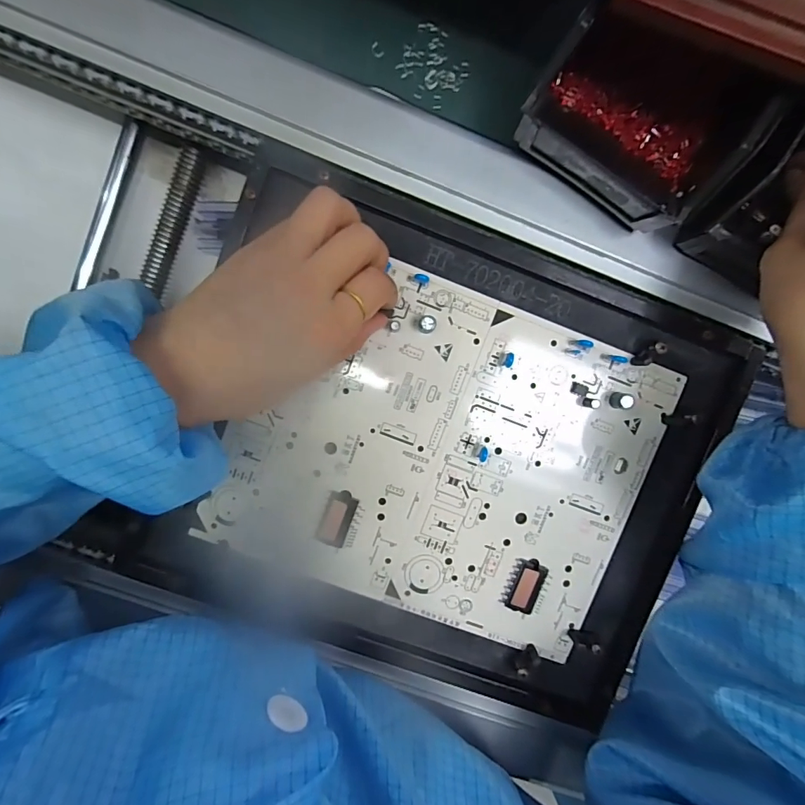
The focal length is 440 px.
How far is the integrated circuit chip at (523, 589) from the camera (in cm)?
28.9
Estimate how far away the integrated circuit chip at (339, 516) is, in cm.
27.9
